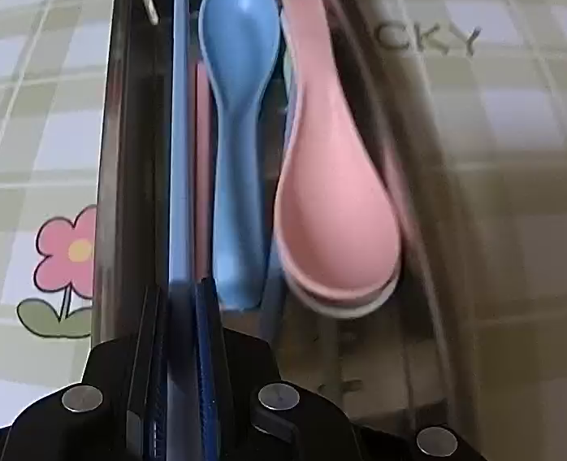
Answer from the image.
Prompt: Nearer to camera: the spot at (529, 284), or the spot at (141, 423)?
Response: the spot at (141, 423)

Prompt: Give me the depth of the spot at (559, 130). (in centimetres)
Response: 19.5cm

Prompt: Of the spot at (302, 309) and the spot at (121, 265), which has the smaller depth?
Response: the spot at (121, 265)

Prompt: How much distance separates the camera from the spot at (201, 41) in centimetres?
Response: 20.7cm

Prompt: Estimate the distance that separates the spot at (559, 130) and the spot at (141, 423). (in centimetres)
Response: 20.2cm

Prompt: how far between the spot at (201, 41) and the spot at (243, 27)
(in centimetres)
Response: 1.9cm

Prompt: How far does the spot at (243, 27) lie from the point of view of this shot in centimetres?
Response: 20.5cm

